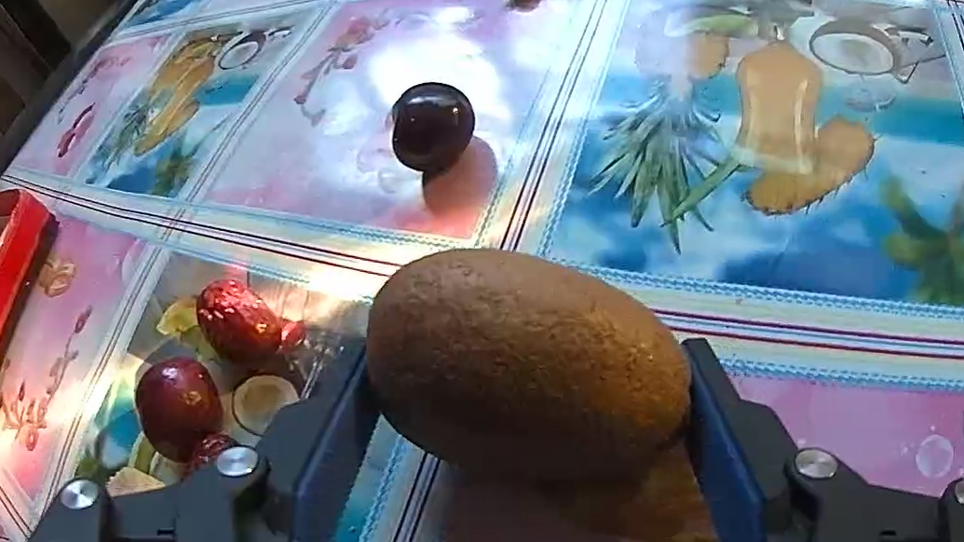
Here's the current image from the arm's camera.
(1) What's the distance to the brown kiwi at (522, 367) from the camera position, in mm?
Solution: 92mm
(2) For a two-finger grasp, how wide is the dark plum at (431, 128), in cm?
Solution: 2.6cm
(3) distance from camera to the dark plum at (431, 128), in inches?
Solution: 6.4in
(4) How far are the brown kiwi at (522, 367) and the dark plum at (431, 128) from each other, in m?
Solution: 0.090m
